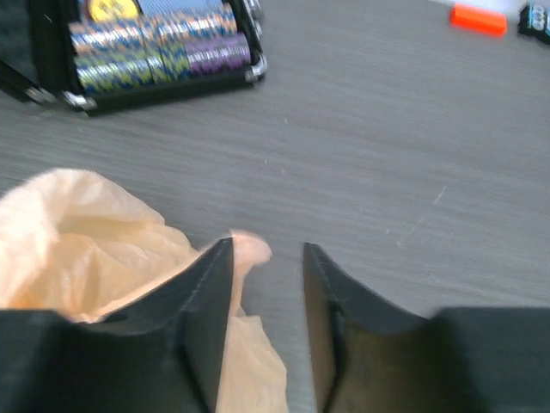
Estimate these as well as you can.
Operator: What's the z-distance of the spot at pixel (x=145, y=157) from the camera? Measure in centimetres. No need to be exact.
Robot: 38 centimetres.
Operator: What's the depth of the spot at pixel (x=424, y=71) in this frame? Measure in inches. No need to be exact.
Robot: 19 inches.
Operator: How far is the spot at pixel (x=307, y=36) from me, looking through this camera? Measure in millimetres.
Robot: 473 millimetres.
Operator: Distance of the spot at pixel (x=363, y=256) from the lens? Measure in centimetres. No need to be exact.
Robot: 38 centimetres.
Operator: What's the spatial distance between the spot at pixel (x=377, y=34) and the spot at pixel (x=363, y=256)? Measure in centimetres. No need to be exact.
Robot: 31 centimetres.
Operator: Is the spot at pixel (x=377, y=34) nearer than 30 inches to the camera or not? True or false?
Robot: True.
